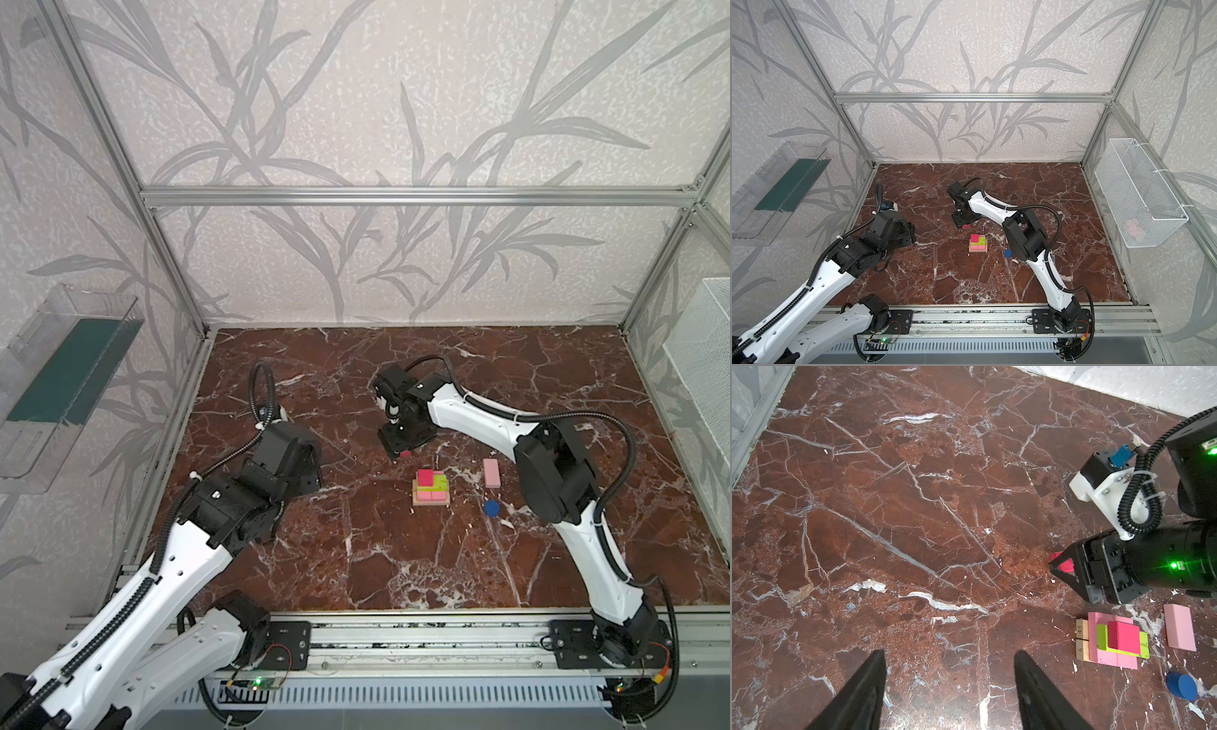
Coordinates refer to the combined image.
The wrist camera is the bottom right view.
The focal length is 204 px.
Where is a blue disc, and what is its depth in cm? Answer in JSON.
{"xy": [1182, 686], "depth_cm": 28.5}
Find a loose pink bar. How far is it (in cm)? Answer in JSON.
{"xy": [1179, 628], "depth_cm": 30.8}
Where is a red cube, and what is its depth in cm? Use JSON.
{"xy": [1126, 636], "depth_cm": 24.5}
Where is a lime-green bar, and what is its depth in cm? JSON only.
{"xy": [1101, 639], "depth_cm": 26.4}
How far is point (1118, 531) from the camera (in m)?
0.209
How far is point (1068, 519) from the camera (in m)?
0.351
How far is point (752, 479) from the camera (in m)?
0.295
